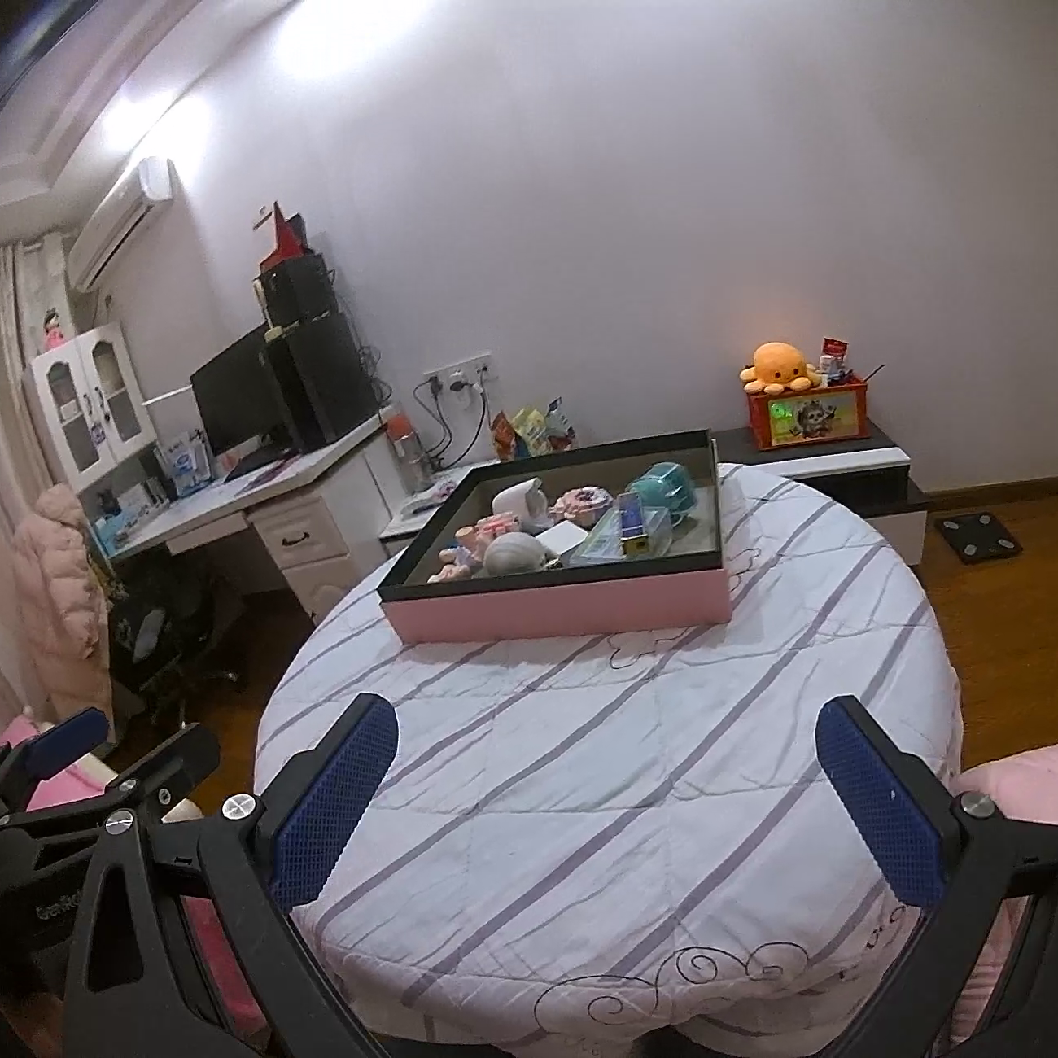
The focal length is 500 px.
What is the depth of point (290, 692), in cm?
37.6
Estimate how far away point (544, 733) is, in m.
0.295
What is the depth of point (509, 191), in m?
1.124
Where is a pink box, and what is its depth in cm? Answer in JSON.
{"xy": [683, 589], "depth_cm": 33.1}
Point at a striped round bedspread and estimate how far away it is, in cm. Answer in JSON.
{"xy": [605, 839], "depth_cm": 22.4}
